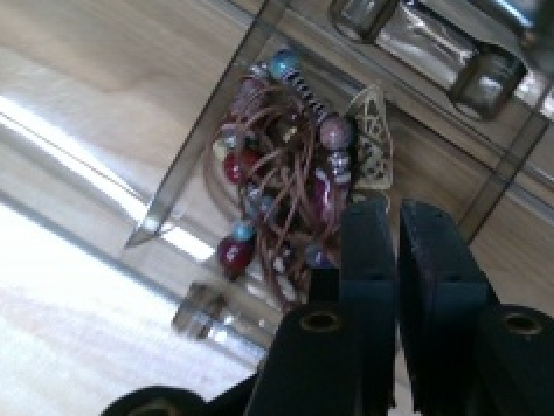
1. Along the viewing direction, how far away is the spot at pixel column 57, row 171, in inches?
6.0
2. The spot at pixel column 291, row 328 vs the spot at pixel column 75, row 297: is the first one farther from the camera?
no
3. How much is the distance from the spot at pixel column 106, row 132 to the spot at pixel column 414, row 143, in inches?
3.4
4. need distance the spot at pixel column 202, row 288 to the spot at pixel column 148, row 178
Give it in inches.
1.4
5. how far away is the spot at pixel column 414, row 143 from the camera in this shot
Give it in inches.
5.5
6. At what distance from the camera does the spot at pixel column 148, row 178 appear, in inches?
5.9
